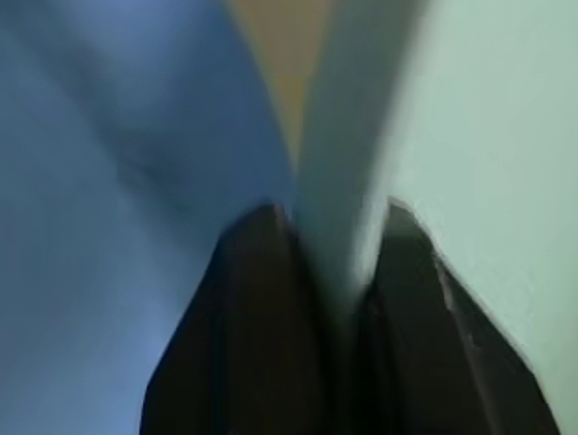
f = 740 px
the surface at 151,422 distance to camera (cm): 6.4
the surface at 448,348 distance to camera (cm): 6.8
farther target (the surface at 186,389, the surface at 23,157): surface at 23,157
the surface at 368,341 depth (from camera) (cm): 7.0
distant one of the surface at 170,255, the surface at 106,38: surface at 170,255
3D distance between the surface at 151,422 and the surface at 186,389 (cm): 0.4
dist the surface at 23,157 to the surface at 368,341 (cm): 7.3
